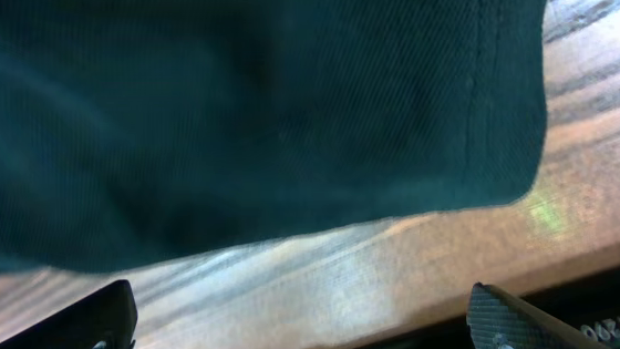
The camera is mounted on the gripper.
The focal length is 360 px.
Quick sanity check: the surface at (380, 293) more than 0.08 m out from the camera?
Yep
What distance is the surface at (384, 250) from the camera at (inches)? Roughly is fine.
6 in
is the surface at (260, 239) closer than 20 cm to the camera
Yep
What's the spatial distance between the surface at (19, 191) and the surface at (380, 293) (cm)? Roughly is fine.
15 cm
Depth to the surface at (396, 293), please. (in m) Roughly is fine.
0.17 m
